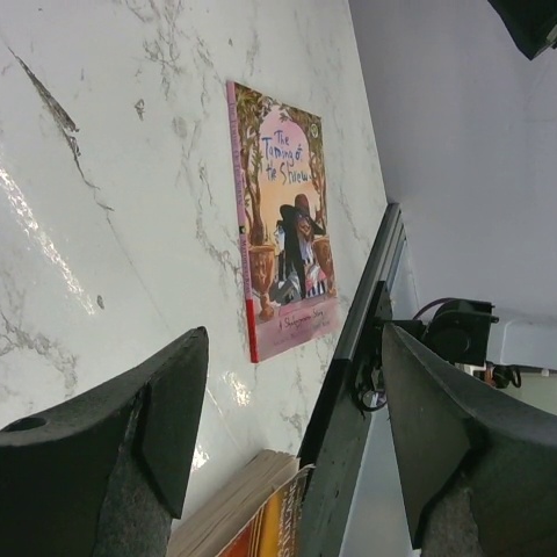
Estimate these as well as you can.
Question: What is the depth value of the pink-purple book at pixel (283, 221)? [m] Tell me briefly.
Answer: 0.363 m, roughly.

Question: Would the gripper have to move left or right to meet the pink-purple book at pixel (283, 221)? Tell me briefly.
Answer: The answer is left.

